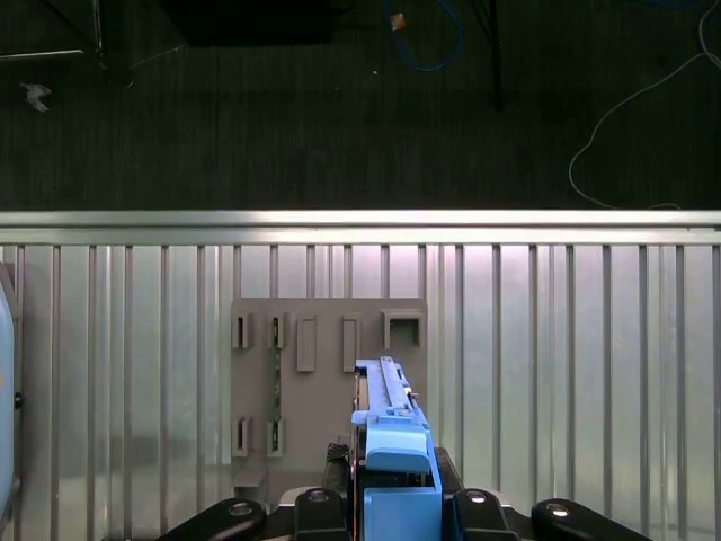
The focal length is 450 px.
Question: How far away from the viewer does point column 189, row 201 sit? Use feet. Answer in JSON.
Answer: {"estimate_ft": 4.3}

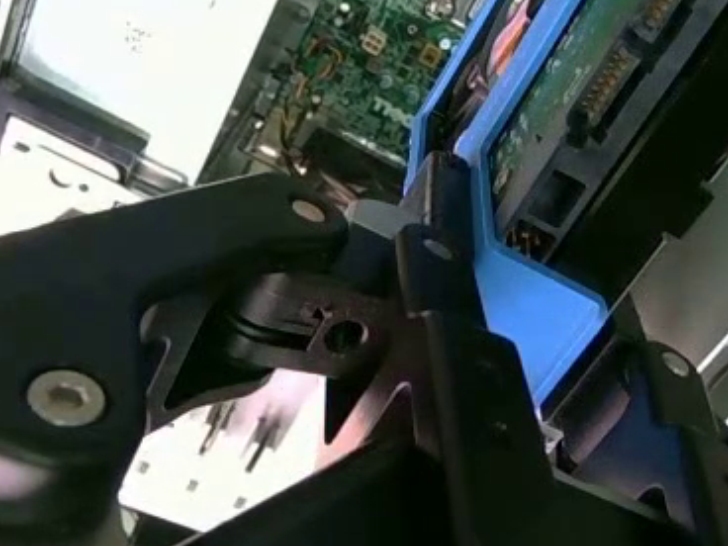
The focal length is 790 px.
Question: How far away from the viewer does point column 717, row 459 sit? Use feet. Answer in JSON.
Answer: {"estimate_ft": 0.3}

